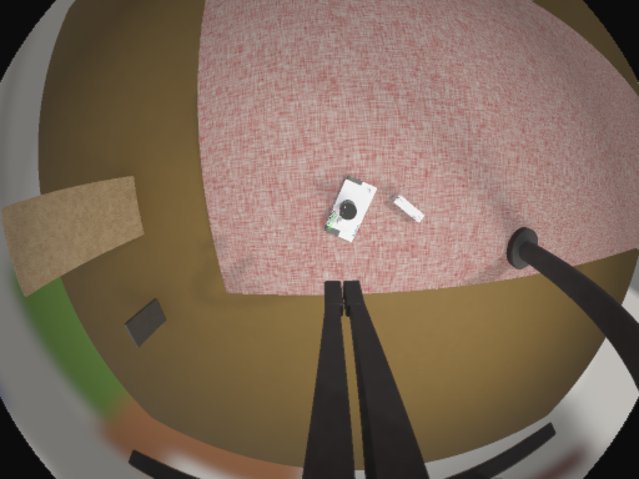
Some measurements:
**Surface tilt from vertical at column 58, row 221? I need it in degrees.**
Roughly 0 degrees.

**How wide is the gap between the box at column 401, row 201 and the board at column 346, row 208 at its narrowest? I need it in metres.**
Roughly 0.031 m.

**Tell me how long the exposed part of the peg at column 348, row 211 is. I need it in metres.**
Roughly 0.036 m.

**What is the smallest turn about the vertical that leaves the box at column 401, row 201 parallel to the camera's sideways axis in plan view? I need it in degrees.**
Roughly 34 degrees.

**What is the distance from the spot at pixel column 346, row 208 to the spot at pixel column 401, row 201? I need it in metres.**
Roughly 0.090 m.

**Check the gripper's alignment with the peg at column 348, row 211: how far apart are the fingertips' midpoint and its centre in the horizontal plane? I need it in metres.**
Roughly 0.006 m.

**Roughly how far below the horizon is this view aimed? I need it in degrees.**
Roughly 71 degrees.

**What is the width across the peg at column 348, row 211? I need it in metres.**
Roughly 0.025 m.

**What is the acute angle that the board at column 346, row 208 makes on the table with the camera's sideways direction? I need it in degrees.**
Roughly 68 degrees.

